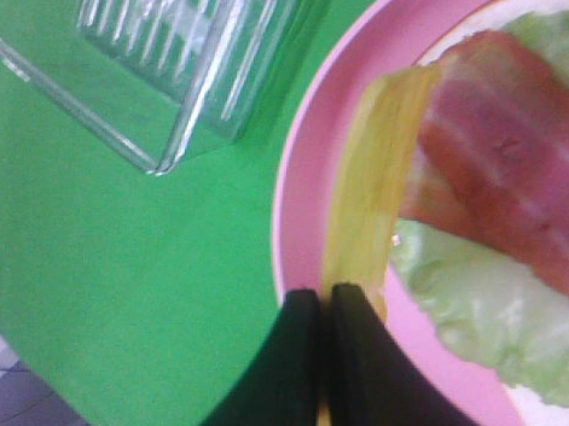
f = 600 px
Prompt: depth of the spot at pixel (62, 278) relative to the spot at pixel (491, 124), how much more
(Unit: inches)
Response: Roughly 7.1 inches.

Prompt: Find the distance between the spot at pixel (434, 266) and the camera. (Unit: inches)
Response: Roughly 8.2 inches.

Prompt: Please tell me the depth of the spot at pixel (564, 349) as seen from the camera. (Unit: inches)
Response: Roughly 7.5 inches.

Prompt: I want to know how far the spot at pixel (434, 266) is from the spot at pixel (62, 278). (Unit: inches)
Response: Roughly 9.4 inches.

